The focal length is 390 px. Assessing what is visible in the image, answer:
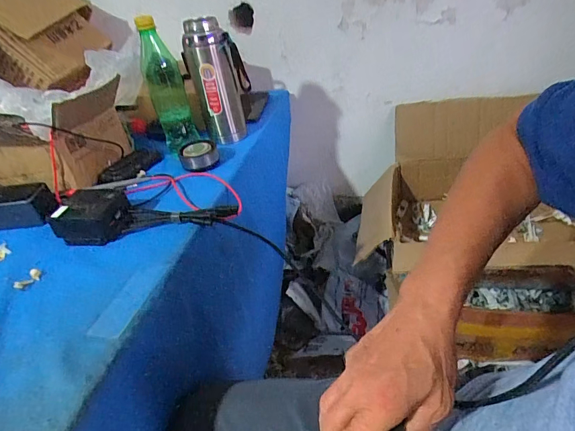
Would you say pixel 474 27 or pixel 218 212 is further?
pixel 474 27

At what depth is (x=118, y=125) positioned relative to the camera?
2.471 ft

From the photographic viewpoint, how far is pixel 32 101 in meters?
0.775

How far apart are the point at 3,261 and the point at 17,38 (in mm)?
488

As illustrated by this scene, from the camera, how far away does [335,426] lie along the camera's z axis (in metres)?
0.299

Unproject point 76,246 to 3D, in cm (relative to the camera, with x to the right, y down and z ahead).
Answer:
(-28.7, 4.2, 56.2)

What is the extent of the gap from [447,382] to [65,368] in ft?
1.184

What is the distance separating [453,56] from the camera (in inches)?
34.02

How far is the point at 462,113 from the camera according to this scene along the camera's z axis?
2.955 feet

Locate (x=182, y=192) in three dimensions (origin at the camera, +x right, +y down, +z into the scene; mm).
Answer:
(-164, -37, 631)

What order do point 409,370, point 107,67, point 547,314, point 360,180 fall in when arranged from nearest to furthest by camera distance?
point 409,370, point 107,67, point 547,314, point 360,180

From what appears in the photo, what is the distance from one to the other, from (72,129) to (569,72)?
3.258 feet

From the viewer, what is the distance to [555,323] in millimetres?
767

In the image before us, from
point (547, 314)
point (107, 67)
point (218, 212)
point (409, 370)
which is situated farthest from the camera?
point (547, 314)

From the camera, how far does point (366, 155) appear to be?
1083 mm

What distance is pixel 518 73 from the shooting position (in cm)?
83.7

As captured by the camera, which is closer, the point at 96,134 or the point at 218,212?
the point at 218,212

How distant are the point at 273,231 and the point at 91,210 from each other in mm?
515

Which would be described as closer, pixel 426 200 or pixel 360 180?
pixel 426 200

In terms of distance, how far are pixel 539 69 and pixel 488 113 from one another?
0.441ft

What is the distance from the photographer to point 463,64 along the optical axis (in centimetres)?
85.4

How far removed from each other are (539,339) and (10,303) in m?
0.955

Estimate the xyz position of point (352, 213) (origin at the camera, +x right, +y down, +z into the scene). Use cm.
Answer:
(20.0, -0.7, 116.3)
